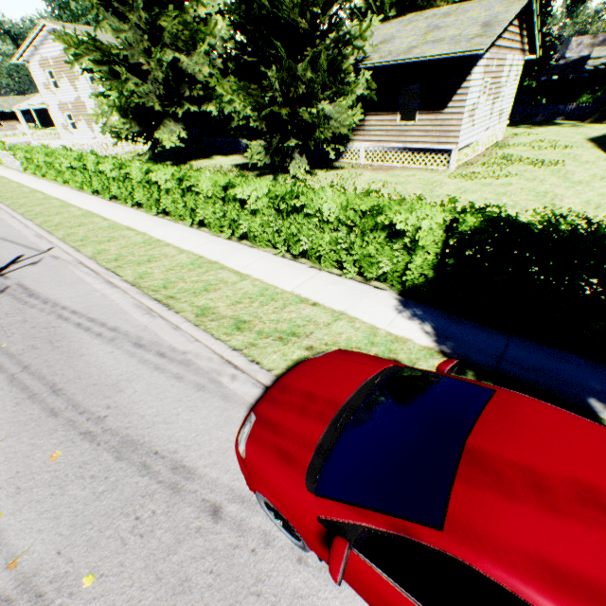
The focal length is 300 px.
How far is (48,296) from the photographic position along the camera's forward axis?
738 cm

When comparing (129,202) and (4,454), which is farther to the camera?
(129,202)

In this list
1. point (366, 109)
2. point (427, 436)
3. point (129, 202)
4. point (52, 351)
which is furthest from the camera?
point (366, 109)

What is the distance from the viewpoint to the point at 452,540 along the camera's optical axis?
1.71 m

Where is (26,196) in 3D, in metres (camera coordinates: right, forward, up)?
(-14.66, 16.09, 5.66)

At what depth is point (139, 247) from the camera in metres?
9.25

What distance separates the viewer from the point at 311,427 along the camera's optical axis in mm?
2848

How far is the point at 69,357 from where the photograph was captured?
551cm

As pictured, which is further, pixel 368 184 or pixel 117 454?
pixel 368 184

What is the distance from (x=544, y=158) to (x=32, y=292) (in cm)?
2190

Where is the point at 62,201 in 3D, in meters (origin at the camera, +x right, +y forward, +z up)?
(-11.71, 14.72, 4.94)

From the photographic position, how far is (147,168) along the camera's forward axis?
35.2ft

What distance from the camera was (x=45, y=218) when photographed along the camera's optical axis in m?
12.5

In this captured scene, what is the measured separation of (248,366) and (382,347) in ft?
7.25

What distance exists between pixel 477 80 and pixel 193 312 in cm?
1587

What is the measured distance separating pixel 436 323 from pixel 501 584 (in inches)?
168

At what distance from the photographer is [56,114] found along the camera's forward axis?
31.6 m

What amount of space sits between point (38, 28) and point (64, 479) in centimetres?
4036

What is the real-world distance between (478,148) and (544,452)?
2063 cm

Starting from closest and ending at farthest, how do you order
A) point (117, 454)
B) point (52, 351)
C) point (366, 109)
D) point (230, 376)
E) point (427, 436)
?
point (427, 436) < point (117, 454) < point (230, 376) < point (52, 351) < point (366, 109)

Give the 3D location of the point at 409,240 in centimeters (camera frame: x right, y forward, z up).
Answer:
(199, 566, 116)

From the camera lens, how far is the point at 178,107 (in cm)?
1983

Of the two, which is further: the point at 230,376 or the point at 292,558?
the point at 230,376
